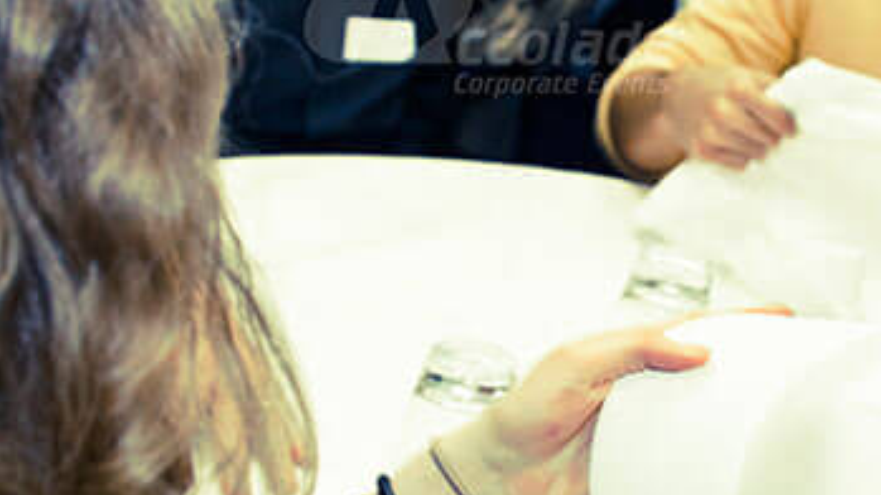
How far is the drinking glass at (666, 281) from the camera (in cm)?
172.1
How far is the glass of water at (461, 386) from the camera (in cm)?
141.0
